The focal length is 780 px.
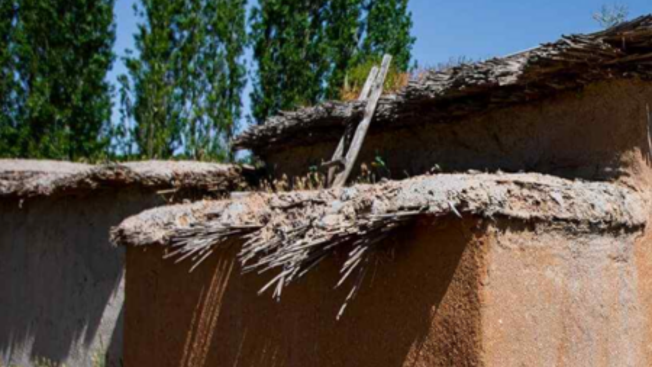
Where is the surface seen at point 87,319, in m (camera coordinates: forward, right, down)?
(9.56, -2.73, 1.58)

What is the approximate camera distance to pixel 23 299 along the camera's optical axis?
37.1 ft

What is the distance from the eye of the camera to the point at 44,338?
10.5 metres

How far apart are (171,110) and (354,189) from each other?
12.6 meters

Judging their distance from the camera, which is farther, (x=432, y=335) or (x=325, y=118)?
(x=325, y=118)

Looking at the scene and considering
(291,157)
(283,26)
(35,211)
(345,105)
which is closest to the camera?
(345,105)

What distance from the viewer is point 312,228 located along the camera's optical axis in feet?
16.0

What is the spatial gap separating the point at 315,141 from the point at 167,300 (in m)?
2.15

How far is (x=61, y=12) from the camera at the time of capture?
60.1 feet

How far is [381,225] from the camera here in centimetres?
442

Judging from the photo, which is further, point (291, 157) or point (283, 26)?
point (283, 26)

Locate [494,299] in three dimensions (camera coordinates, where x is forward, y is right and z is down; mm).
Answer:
(4055, 894, 614)

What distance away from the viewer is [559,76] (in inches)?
197

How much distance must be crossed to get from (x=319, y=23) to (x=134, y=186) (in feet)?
26.5

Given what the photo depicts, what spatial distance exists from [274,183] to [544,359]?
422 centimetres

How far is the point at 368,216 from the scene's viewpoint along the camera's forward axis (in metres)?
4.47

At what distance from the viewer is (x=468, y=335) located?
4060 mm

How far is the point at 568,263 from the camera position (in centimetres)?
437

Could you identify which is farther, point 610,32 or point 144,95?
point 144,95

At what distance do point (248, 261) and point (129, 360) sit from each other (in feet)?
8.50

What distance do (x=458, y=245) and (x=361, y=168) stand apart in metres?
3.18

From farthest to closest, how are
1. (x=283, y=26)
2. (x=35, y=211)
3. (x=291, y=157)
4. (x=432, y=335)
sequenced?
(x=283, y=26) → (x=35, y=211) → (x=291, y=157) → (x=432, y=335)

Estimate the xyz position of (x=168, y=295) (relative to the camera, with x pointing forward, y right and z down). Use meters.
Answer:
(7.45, -1.42, 1.02)
